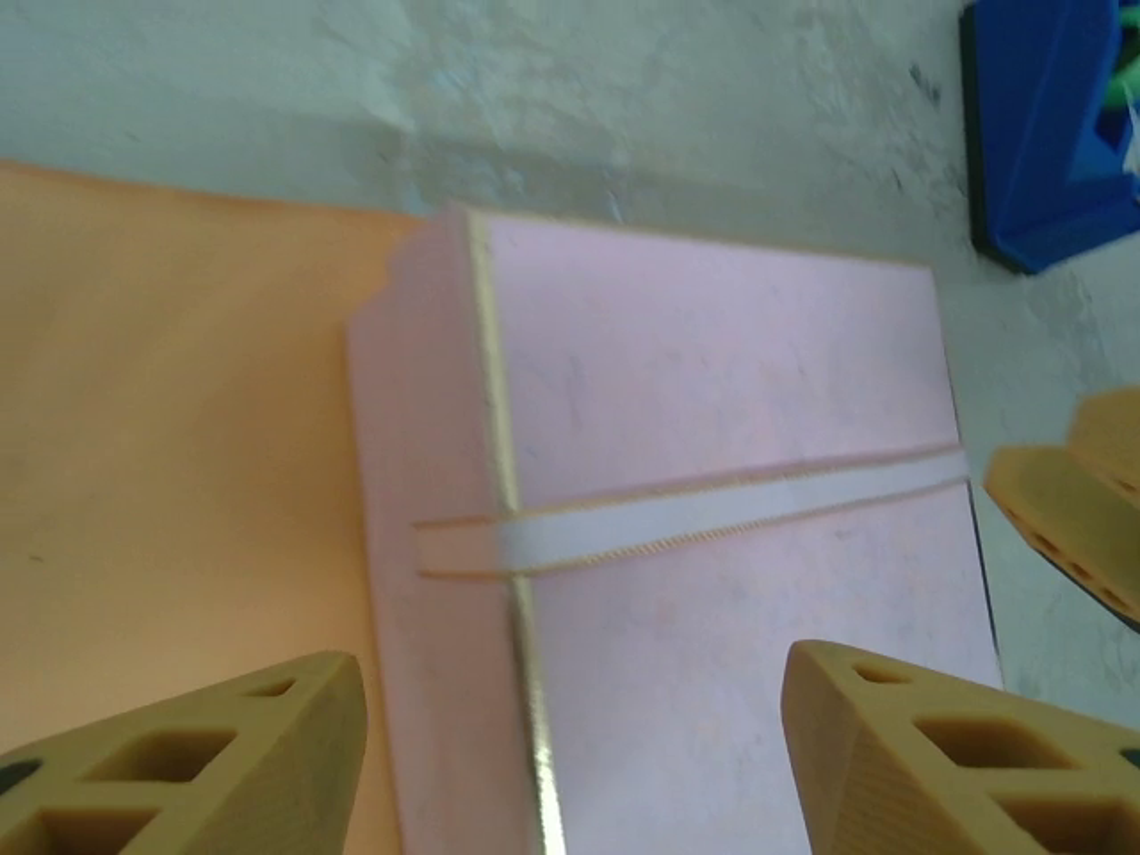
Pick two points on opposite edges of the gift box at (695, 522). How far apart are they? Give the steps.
True size ≈ 15.7 cm
Opposite edges: (370, 555), (967, 496)
Size in the image = √((967 - 370)² + (555 - 496)²) = 600 px
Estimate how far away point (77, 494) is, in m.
0.135
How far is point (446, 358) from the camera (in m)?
0.120
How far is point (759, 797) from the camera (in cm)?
13.3
